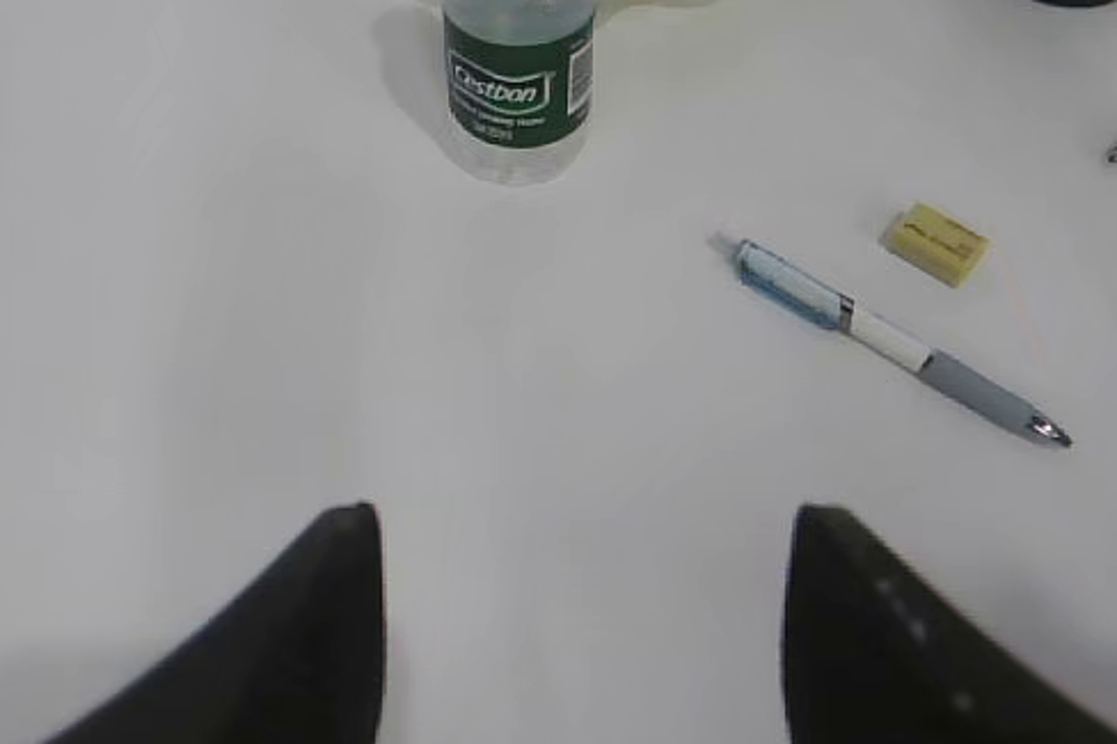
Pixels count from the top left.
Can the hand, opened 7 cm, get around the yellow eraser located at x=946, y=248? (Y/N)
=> Y
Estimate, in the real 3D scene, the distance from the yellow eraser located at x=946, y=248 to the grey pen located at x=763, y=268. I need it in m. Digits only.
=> 0.073
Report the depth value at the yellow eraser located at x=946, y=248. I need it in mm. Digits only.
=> 444
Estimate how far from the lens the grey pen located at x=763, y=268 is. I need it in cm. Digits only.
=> 44.0
